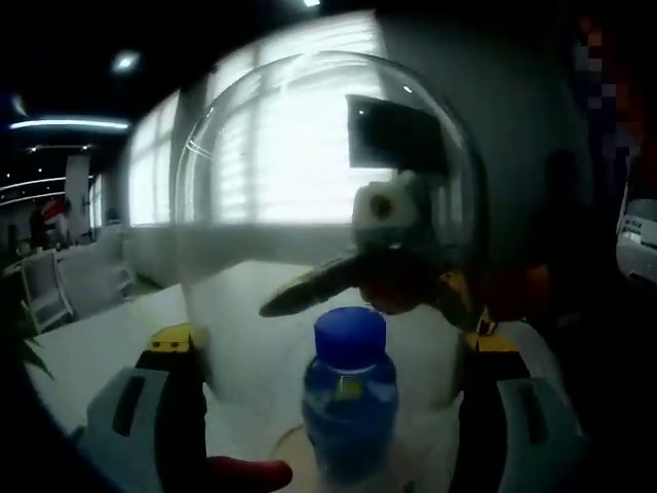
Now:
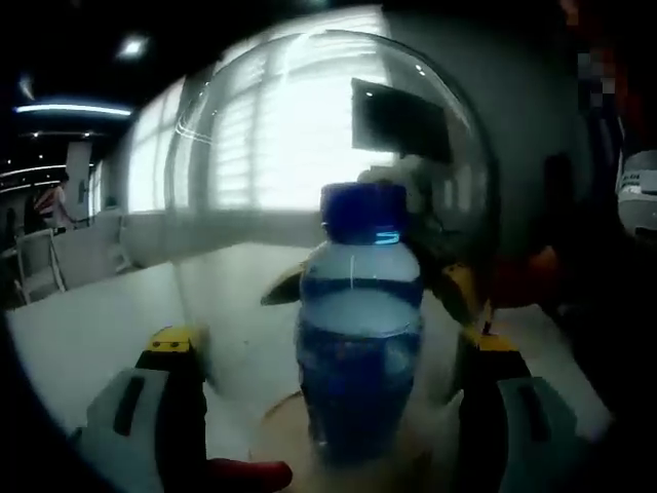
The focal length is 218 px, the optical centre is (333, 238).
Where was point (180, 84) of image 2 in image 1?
[174, 98]
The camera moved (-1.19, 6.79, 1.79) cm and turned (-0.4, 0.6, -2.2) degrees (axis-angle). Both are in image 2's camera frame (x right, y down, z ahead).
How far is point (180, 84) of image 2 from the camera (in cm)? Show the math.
Match in image 1: (174, 98)
Lens distortion: too large to triangulate
Depth by eye ≈ 173.5 cm
